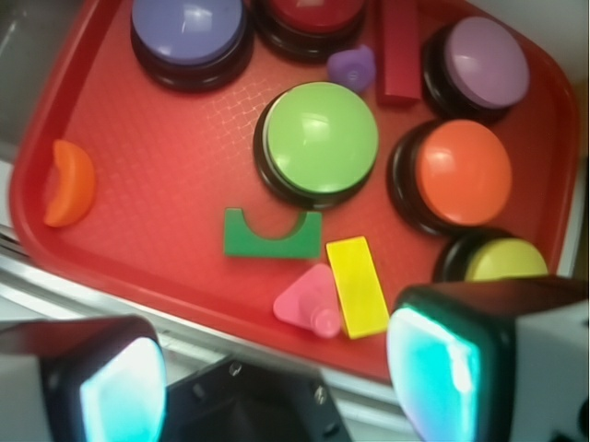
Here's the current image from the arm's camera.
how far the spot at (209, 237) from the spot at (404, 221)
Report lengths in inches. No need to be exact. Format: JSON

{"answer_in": 6}

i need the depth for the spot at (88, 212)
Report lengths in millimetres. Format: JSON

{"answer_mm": 204}

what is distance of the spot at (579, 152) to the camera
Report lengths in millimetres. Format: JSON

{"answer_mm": 243}

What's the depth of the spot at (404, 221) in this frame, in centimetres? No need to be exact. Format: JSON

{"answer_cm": 23}

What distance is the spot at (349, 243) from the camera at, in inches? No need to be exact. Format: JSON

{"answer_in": 9}

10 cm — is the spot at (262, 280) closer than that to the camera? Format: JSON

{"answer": false}

